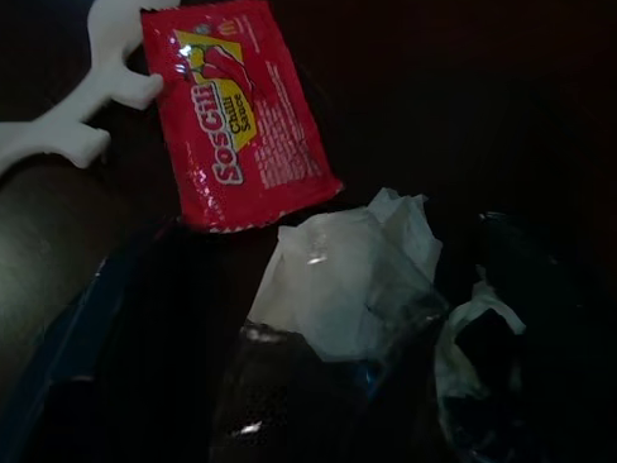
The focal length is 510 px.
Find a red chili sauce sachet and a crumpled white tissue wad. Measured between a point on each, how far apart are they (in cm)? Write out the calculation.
Red chili sauce sachet: at (238, 114), depth ~ 11.5 cm
Crumpled white tissue wad: at (352, 276), depth ~ 9.3 cm
Offset across the image ~ 3.9 cm
Depth offset = 11.5 - 9.3 = 2.2 cm
Total distance = sqrt(offset across the image**2 + depth offset**2) = sqrt(3.9**2 + 2.2**2) = 4.5 cm
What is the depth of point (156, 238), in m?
0.09
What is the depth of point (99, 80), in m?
0.12
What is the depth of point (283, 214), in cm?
10.9
